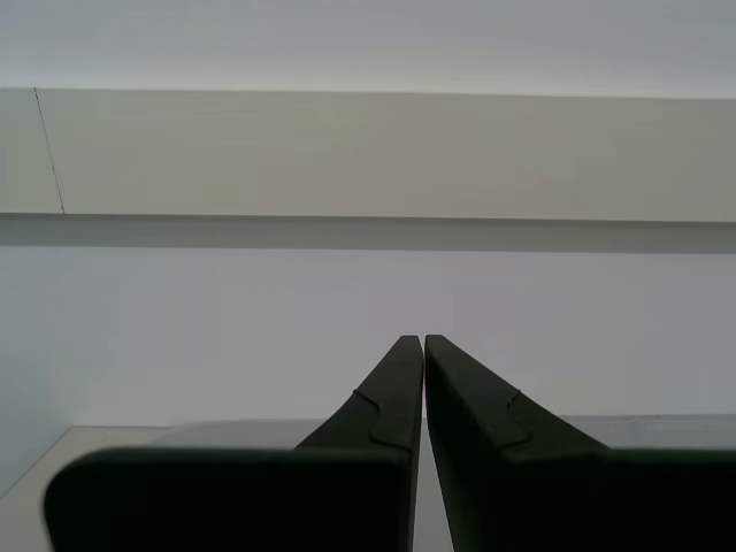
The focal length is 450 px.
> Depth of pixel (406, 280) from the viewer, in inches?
Maybe 21.6 in.
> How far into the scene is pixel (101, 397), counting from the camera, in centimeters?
I'd say 60.2 cm.
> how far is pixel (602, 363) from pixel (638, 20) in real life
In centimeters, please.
Approximately 39.8 cm.
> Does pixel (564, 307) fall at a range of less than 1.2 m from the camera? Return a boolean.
true
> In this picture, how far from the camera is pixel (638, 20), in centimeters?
Around 43.6 cm.
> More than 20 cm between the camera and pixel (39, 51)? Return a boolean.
true
